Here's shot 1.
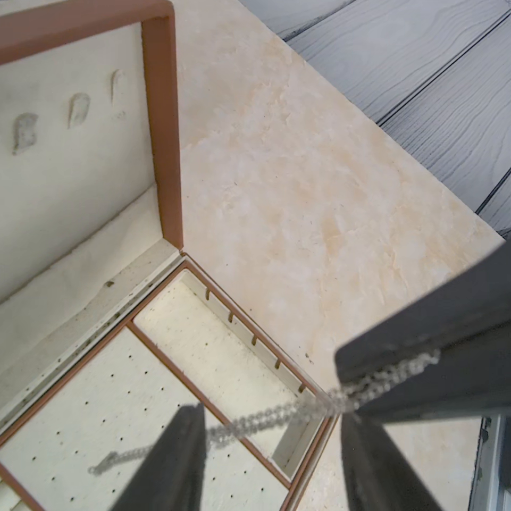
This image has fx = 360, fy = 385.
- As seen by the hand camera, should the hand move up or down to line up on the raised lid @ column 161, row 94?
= up
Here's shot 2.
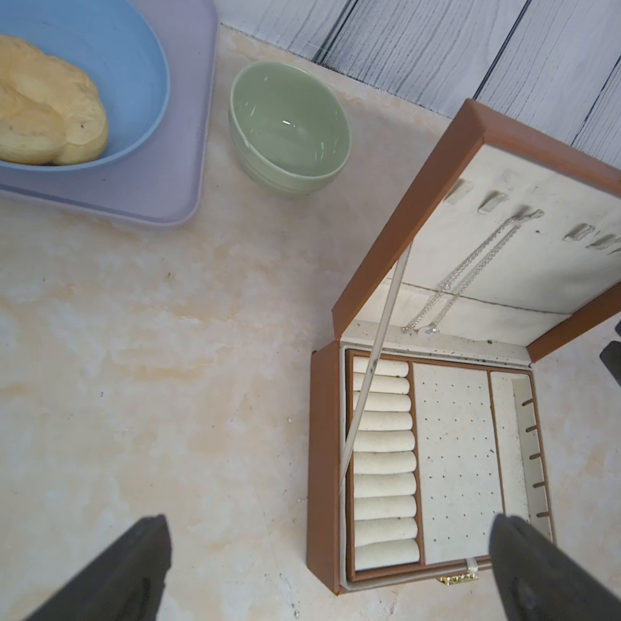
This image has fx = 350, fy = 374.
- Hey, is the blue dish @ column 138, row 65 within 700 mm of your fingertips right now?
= yes
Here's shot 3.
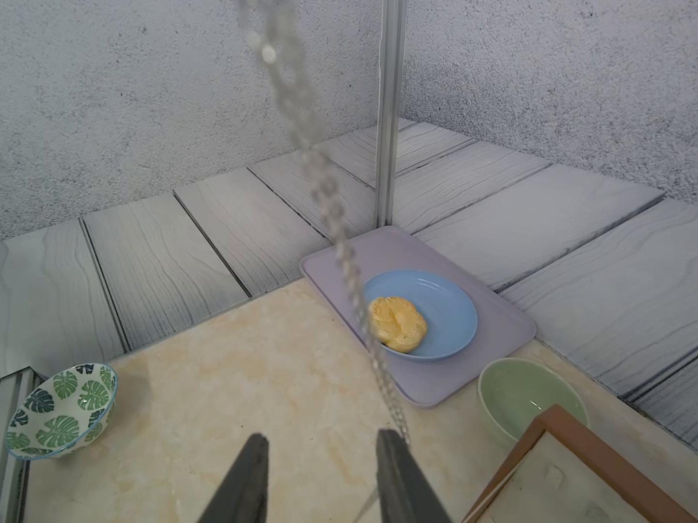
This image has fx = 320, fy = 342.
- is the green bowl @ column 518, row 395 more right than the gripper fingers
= yes
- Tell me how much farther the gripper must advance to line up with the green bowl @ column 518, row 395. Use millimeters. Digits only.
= 237
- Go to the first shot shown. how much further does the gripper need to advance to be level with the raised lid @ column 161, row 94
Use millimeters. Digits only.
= 126
